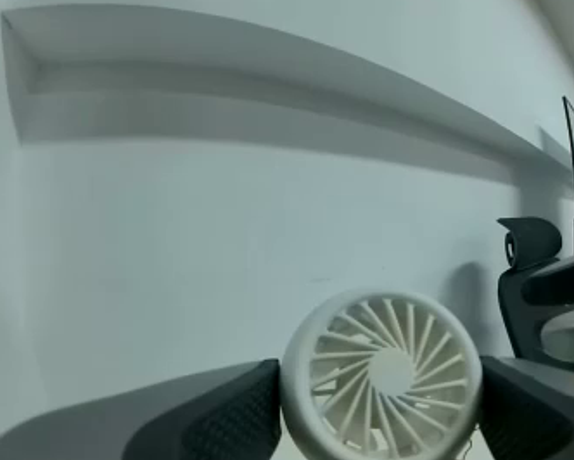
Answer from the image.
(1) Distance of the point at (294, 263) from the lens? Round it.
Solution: 55 centimeters.
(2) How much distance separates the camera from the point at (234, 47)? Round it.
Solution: 43 centimeters.
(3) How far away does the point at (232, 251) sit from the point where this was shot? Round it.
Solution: 51 centimeters.
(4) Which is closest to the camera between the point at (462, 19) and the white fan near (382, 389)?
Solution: The white fan near (382, 389).
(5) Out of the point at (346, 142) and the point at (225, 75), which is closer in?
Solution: The point at (225, 75).
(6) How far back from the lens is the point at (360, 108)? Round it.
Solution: 61 centimeters.
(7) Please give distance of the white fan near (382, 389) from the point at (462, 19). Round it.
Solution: 103 centimeters.
